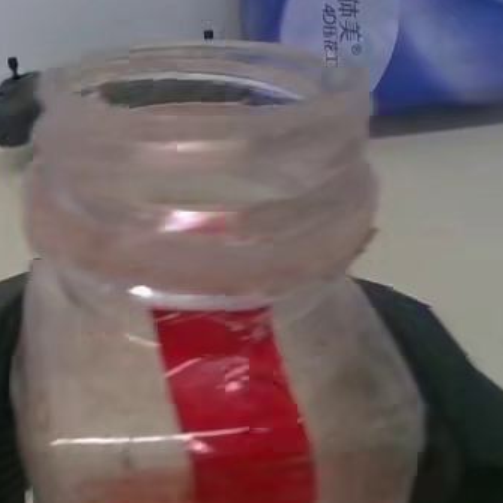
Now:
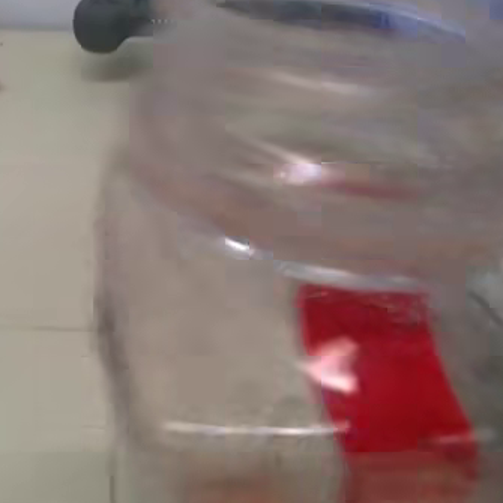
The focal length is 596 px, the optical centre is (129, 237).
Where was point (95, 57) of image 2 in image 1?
[10, 151]
